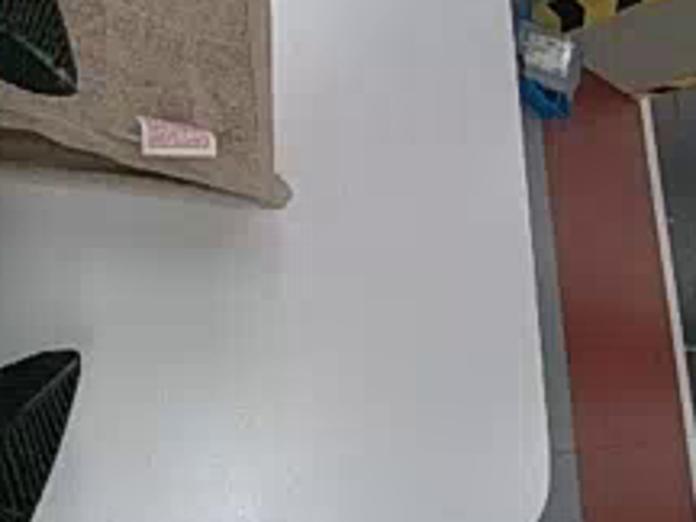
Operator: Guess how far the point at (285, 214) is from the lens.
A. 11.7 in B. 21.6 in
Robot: A. 11.7 in
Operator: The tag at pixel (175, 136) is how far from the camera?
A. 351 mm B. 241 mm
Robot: B. 241 mm
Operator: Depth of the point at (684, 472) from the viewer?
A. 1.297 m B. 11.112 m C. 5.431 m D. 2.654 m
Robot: D. 2.654 m
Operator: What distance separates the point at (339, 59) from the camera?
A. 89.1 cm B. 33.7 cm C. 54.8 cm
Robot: B. 33.7 cm
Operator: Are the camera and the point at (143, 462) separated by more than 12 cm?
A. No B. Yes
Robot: B. Yes
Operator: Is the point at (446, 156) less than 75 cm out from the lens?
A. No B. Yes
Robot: B. Yes
